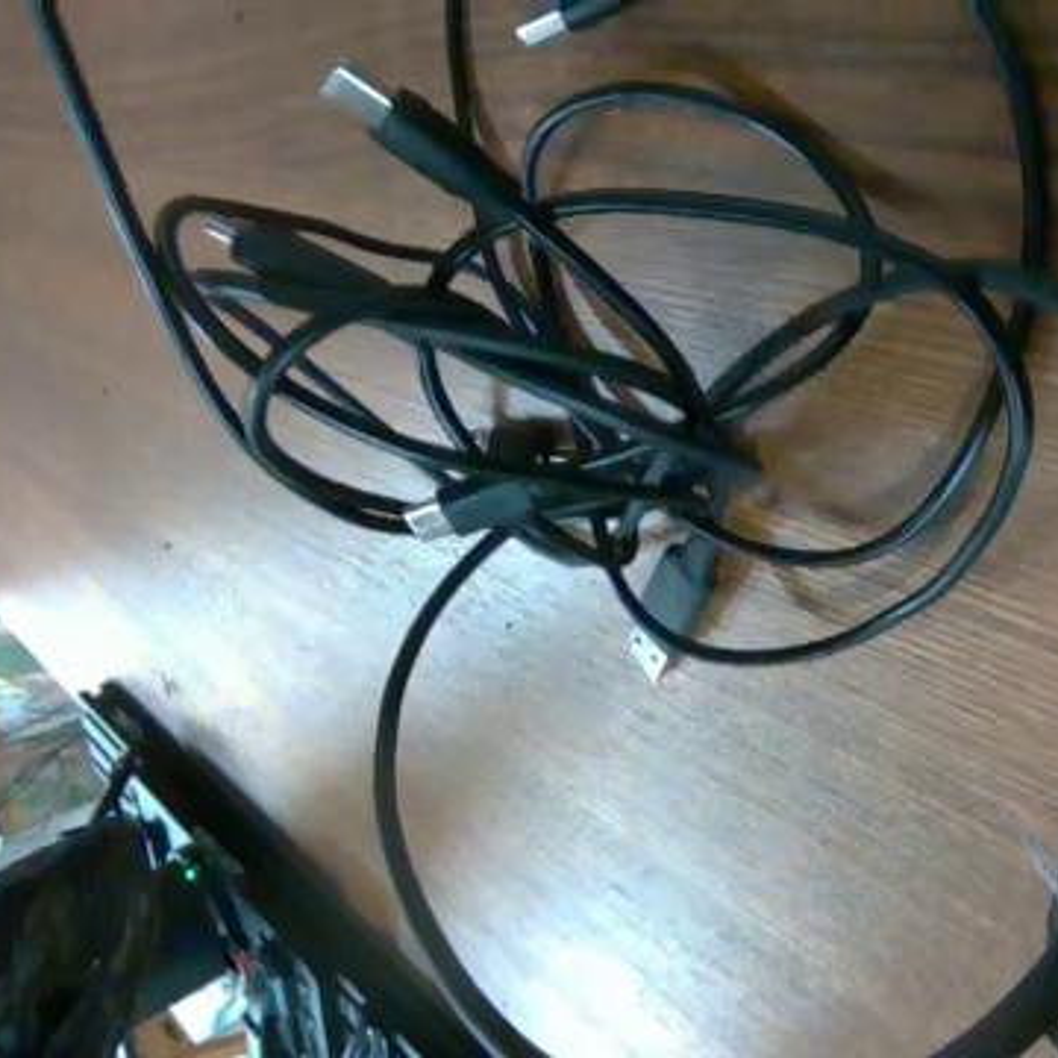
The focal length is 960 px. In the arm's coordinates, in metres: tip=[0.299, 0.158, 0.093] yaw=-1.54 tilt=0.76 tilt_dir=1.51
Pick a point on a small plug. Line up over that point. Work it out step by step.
Small plug: at (683, 583)
Spot straight below the gripper: (1023, 574)
Error right in the picture ≈ -0.071 m
Error up in the picture ≈ -0.022 m
Picture right, in the arm's axes = (cos(yaw), sin(yaw)) = (cos(-1.54), sin(-1.54)) = (0.031, -1.000)
Picture up, in the arm's axes = (-sin(yaw), cos(yaw)) = (1.000, 0.031)
Move = error right × picture right + error up × picture up = -0.071 × (0.031, -1.000) + (-0.022) × (1.000, 0.031) = (-0.024, 0.070) m
Goal = tip + move = (0.299, 0.158) + (-0.024, 0.070) = (0.275, 0.228) m
Distance to move = √((-0.024)² + 0.070²) = 0.074 m
Lined up to begin with (within 0.02 m)? 0.074 ≥ 0.02, so no
